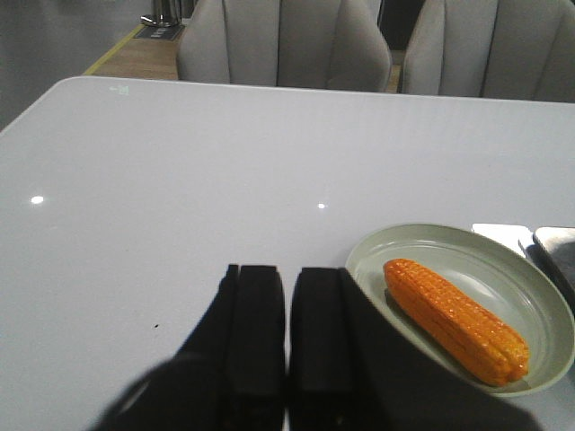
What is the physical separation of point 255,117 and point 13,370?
0.50 m

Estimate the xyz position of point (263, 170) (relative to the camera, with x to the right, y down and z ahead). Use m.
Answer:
(-0.033, -0.035, 0.599)

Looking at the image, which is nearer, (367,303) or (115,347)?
(367,303)

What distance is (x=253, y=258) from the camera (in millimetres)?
458

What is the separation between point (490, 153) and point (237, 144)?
0.39 meters

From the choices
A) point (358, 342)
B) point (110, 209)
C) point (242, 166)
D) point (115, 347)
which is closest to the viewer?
point (358, 342)

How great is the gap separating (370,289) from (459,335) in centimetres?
9.4

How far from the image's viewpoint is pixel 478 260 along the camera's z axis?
1.499ft

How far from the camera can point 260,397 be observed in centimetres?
7.1

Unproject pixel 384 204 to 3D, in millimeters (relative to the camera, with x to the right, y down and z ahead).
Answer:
(121, 11, 550)

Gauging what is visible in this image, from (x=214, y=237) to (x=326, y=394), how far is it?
41.4cm

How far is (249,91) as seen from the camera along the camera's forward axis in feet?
2.70

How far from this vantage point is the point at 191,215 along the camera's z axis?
509 mm

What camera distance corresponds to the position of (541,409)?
1.112ft

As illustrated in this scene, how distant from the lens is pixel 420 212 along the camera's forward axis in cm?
54.1

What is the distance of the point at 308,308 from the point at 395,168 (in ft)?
1.81

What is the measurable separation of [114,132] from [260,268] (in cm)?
61.3

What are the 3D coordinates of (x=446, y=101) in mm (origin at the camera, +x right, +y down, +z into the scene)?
(301, -179, 840)

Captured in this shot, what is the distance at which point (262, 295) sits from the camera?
0.326 ft

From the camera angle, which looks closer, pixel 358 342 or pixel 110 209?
pixel 358 342

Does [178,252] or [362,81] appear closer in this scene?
[178,252]

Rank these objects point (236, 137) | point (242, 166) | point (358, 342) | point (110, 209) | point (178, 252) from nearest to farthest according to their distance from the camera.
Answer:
point (358, 342), point (178, 252), point (110, 209), point (242, 166), point (236, 137)

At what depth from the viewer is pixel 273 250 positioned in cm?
46.9
